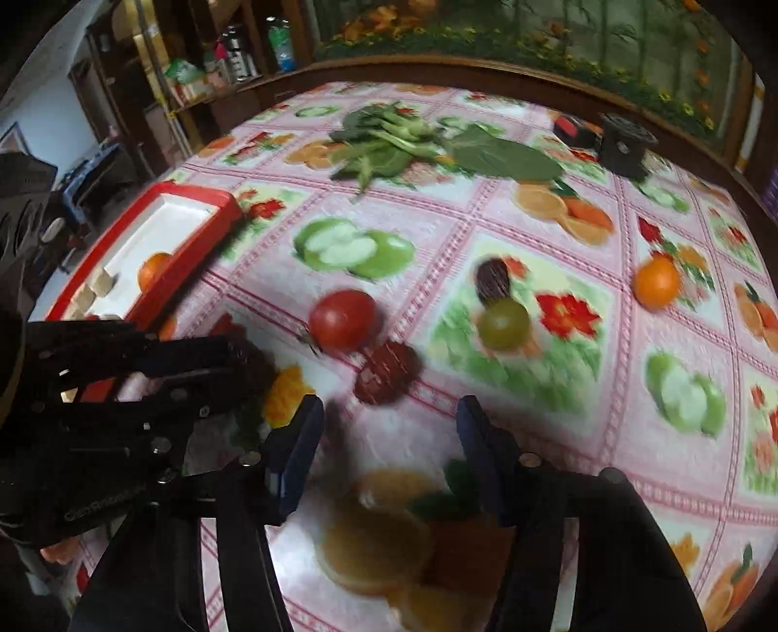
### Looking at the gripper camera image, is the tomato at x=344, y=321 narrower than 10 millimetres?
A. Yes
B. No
B.

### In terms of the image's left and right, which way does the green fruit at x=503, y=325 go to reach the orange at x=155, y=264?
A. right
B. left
B.

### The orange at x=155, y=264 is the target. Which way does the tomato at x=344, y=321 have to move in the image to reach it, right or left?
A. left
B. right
A.

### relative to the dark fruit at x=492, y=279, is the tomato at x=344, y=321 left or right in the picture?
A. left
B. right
A.

